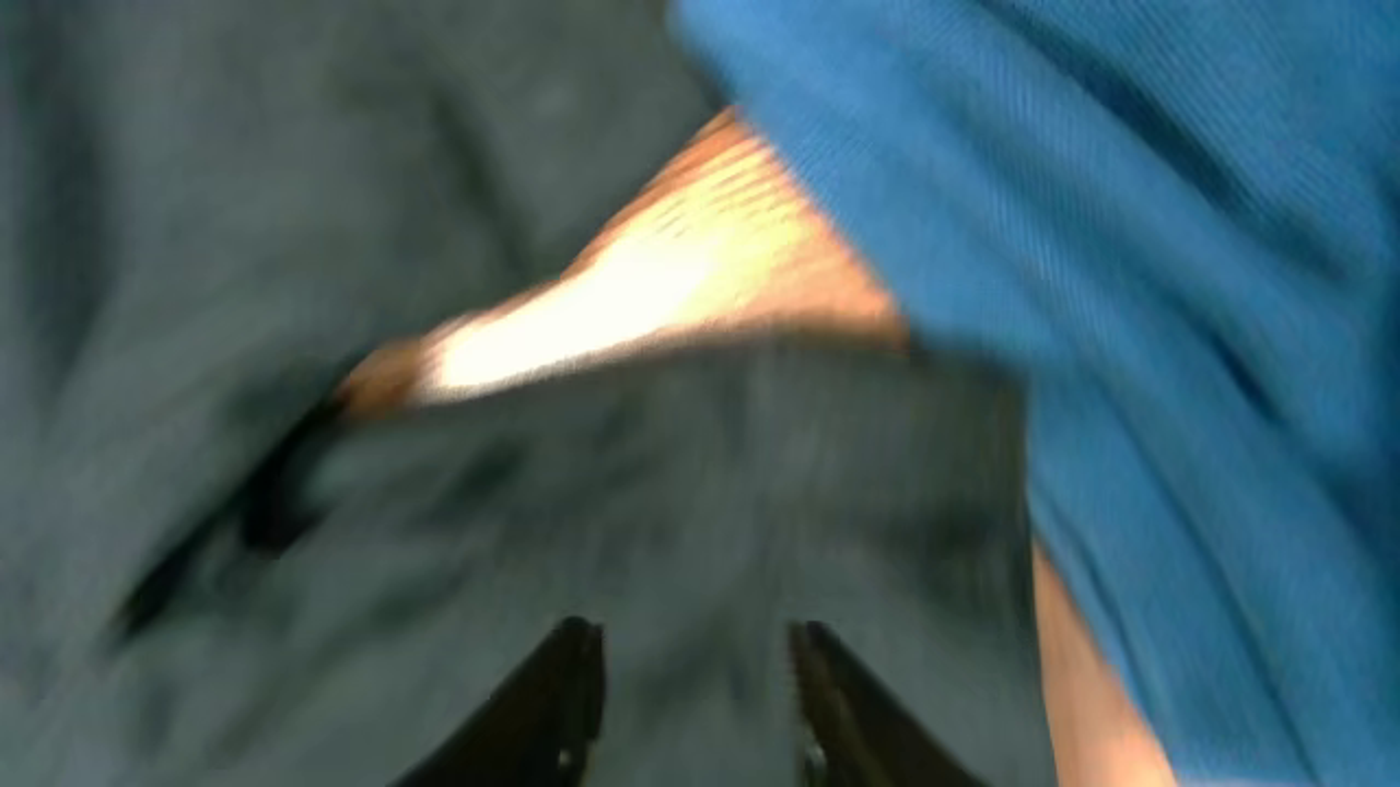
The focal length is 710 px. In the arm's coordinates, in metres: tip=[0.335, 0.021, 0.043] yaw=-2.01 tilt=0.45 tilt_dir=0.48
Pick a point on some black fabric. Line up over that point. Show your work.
Black fabric: at (302, 171)
Going straight down, the gripper lands at: (790, 520)
Error right in the image ≈ -0.128 m
Error up in the image ≈ 0.076 m
Image right, in the arm's axes = (cos(yaw), sin(yaw)) = (cos(-2.01), sin(-2.01)) = (-0.425, -0.905)
Image up, in the arm's axes = (-sin(yaw), cos(yaw)) = (0.905, -0.425)
Move = error right × image right + error up × image up = -0.128 × (-0.425, -0.905) + 0.076 × (0.905, -0.425) = (0.123, 0.084) m
New position = tip + move = (0.335, 0.021) + (0.123, 0.084) = (0.458, 0.105) m
Length of the move = √(0.123² + 0.084²) = 0.149 m
Lined up before the move (within 0.02 m)? 0.149 ≥ 0.02, so no
